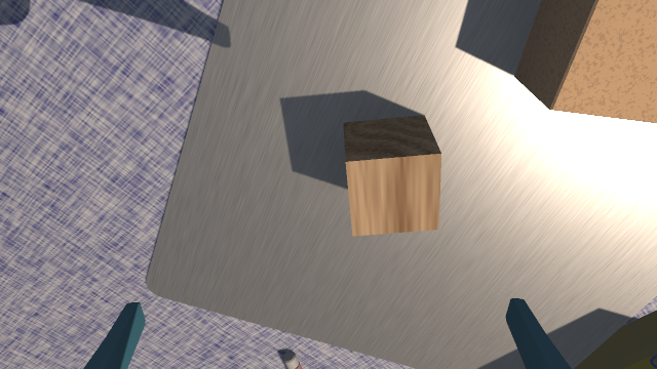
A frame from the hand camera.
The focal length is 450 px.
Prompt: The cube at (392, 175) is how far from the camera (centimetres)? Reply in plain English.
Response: I'd estimate 20.2 centimeters.

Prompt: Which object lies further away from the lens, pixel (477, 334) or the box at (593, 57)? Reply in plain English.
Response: Pixel (477, 334) is the farther one.

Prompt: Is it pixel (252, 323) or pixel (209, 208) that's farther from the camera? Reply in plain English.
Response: It would be pixel (252, 323).

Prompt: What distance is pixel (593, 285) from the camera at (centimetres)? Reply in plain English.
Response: I'd say 29.5 centimeters.

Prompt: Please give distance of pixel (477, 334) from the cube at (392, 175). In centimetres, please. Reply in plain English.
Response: They're about 18.2 centimeters apart.

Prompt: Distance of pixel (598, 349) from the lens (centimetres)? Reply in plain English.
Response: Roughly 59.9 centimeters from the viewpoint.

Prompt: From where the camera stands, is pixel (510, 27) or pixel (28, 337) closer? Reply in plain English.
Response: Pixel (510, 27) is in front.

